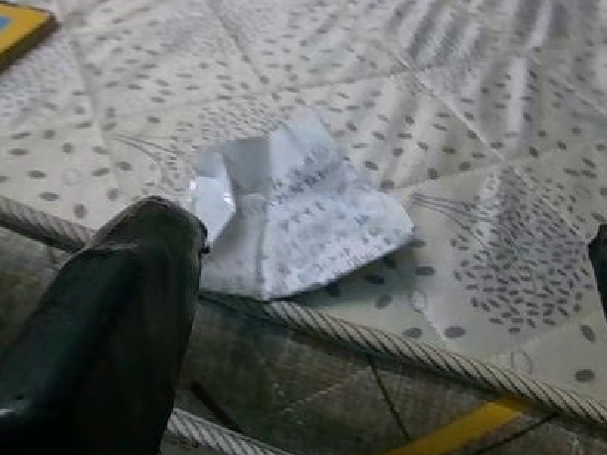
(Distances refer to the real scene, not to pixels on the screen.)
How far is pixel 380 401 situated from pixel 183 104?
0.203 m

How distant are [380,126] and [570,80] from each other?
0.517 ft

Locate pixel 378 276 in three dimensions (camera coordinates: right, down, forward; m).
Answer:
(0.033, 0.022, 0.266)

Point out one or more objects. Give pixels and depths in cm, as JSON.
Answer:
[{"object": "paper", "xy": [288, 211], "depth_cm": 26.6}]

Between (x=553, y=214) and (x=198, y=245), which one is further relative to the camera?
(x=553, y=214)

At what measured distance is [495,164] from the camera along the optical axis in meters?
0.328

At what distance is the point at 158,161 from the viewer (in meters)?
0.313

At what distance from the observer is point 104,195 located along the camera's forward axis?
29.4 cm

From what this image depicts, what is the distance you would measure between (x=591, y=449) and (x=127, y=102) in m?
0.288

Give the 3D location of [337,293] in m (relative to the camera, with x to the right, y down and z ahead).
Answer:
(0.015, 0.028, 0.259)

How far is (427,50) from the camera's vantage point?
0.416 meters

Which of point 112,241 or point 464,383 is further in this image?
point 464,383

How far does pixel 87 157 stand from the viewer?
0.313 metres

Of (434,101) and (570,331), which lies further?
(434,101)

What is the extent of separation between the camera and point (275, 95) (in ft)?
1.191

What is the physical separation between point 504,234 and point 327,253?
95 mm

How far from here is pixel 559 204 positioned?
1.007ft

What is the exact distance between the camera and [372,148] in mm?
332
